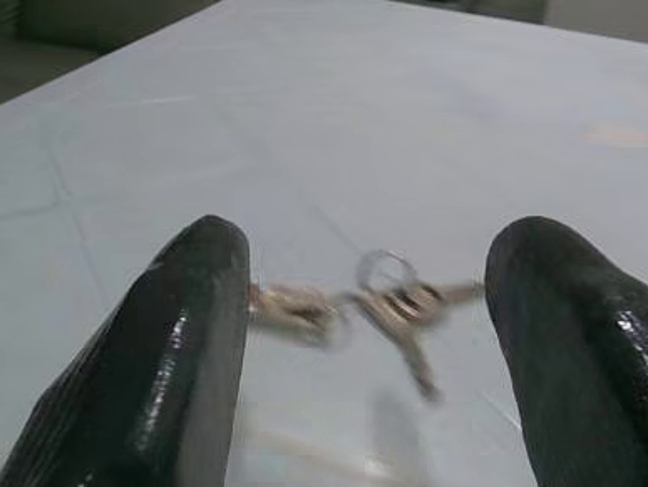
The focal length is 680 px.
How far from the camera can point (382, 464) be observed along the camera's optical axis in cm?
18.6

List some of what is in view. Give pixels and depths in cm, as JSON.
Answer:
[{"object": "keys", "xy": [362, 307], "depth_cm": 24.2}]

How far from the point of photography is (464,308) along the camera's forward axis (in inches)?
9.85

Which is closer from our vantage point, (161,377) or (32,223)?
(161,377)

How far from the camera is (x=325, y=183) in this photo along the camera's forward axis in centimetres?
32.9

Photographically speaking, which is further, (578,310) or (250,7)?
(250,7)

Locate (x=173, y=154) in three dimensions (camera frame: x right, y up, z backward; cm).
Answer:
(-7.5, 4.4, -33.3)

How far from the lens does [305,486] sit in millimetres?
176

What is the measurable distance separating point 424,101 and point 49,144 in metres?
0.25

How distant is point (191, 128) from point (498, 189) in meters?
0.17

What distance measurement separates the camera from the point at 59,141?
1.074 ft

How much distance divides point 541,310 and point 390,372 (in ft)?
0.45

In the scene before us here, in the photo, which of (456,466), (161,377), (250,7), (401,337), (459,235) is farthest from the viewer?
(250,7)

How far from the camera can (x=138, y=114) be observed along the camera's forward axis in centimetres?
37.2

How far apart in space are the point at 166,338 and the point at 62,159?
27.1 centimetres

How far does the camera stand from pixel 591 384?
70 millimetres

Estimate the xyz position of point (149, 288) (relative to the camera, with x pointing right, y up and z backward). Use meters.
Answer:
(-0.019, -0.005, -0.075)

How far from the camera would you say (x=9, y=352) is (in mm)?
199
